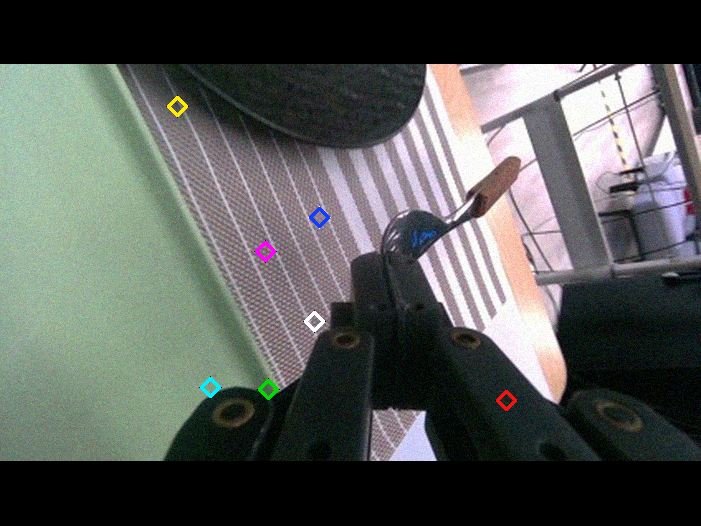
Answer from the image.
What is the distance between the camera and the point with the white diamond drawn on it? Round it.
18 cm
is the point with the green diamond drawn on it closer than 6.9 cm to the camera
no
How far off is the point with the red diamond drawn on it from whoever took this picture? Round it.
6 cm
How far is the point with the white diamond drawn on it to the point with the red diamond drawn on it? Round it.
13 cm
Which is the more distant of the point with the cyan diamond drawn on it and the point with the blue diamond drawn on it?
the point with the blue diamond drawn on it
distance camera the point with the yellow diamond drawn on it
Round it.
15 cm
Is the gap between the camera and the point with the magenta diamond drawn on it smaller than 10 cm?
no
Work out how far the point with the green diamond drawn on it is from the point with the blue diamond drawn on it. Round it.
9 cm
